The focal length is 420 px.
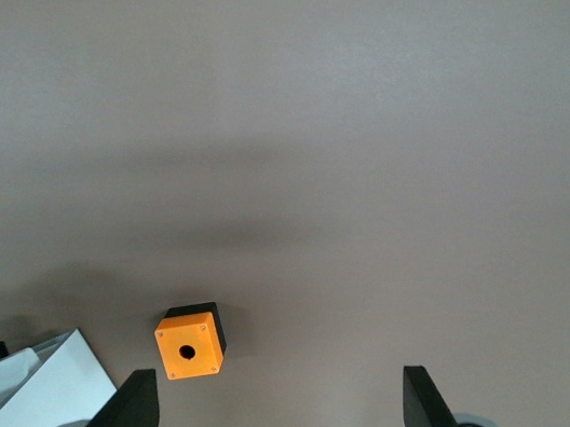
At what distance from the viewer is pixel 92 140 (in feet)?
1.84

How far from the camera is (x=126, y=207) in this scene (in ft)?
1.91

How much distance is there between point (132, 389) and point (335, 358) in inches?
20.83

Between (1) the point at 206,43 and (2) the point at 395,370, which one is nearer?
(1) the point at 206,43

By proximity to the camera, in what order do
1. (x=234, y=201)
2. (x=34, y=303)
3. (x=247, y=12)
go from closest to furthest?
1. (x=247, y=12)
2. (x=234, y=201)
3. (x=34, y=303)

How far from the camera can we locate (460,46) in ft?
1.67

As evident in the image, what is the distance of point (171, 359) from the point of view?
0.56 meters

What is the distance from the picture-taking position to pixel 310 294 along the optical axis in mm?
602

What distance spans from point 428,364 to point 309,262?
0.815 feet

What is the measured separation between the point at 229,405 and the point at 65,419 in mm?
230

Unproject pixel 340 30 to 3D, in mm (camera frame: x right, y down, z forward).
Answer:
(68, -224, 511)

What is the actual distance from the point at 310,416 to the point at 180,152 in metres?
0.45

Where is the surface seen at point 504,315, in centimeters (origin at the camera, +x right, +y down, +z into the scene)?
(32.6, 15.1, 59.7)

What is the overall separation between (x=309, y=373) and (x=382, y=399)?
0.411 feet

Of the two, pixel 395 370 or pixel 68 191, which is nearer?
pixel 68 191

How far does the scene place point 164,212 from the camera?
580 millimetres

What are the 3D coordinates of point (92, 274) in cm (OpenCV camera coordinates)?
(-27.4, 8.7, 60.7)

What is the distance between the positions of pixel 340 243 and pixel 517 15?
36.1 centimetres

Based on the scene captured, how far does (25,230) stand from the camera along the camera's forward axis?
23.39 inches

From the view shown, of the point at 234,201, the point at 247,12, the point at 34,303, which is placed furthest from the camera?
the point at 34,303

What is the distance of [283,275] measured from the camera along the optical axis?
596mm

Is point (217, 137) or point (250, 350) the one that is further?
point (250, 350)

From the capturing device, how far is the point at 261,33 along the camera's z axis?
1.695 ft
